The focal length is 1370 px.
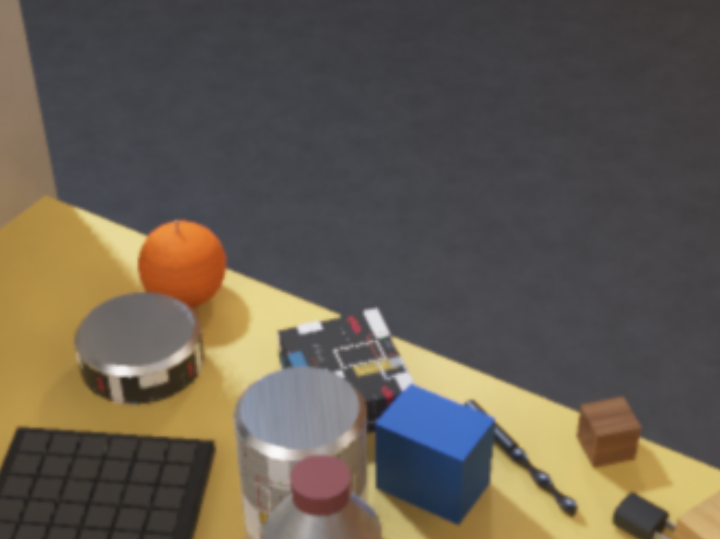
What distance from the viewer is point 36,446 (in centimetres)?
86.5

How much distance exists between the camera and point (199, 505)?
837 mm

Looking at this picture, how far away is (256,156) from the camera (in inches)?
110.17

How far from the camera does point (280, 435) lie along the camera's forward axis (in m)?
0.741
